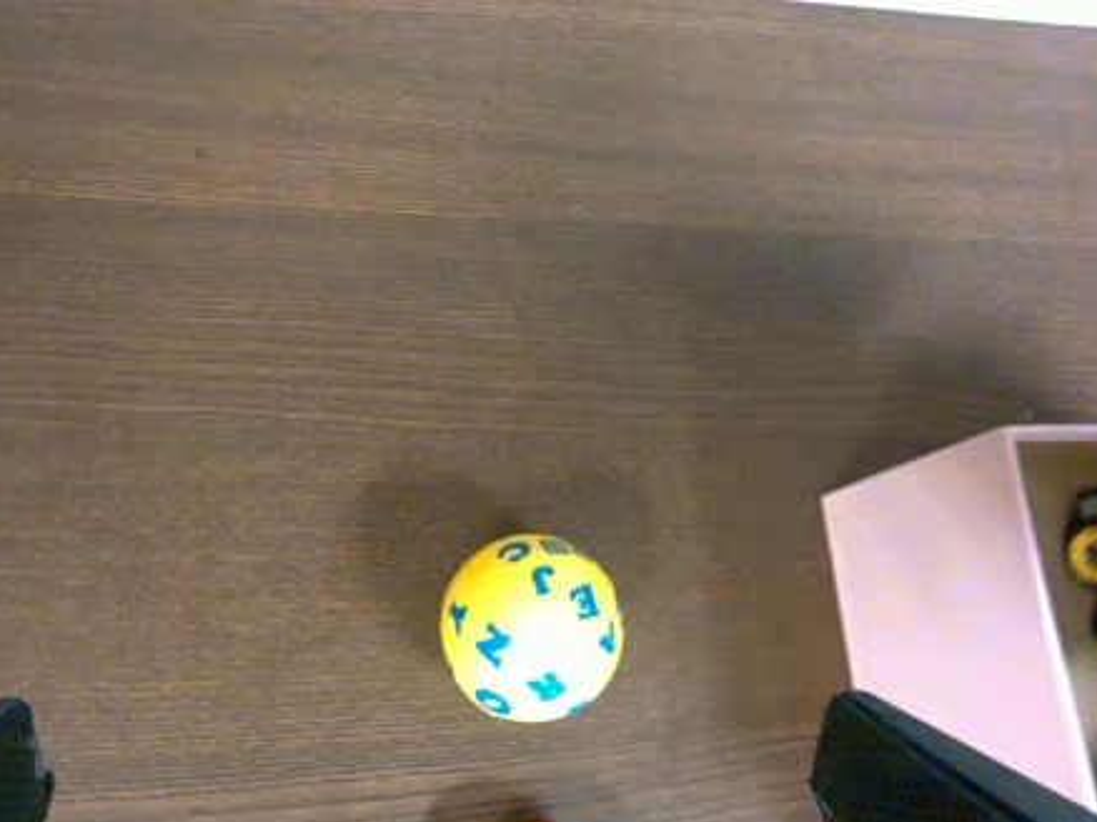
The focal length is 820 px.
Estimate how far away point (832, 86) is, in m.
0.44
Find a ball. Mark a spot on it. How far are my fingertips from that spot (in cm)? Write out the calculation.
Where the fingertips would meet: pixel (432, 741), depth ~ 9.5 cm
Ball: pixel (532, 630), depth ~ 27.0 cm
Ahead = object depth - fingertip depth = 27.0 - 9.5 = 17.5 cm
Right of the fingertips ~ 3.1 cm
Down from the fingertips ~ 2.5 cm
Total distance = sqrt(ahead**2 + right**2 + down**2) = sqrt(17.5**2 + 3.1**2 + 2.5**2) = 17.9 cm
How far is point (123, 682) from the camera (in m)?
0.31
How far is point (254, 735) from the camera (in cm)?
31.0
